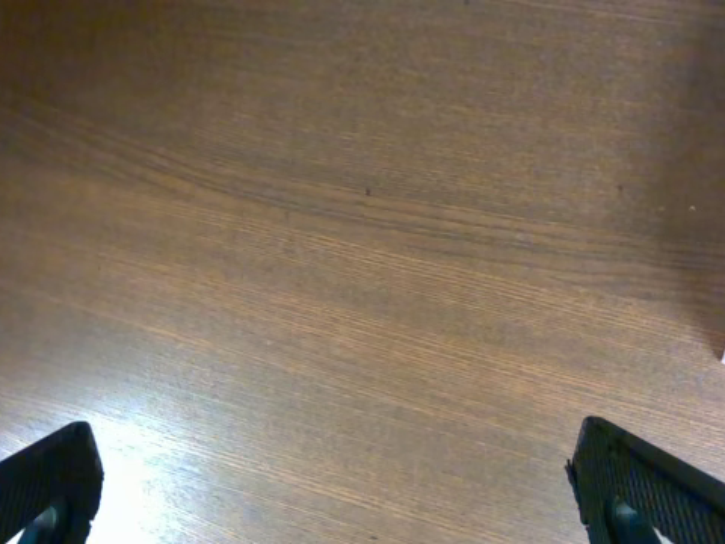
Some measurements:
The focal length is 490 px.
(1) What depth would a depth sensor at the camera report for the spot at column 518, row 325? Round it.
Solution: around 0.31 m
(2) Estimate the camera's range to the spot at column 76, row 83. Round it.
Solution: around 0.38 m
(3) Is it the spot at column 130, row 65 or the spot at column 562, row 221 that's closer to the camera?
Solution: the spot at column 562, row 221
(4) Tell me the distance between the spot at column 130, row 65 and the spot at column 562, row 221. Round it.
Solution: around 0.34 m
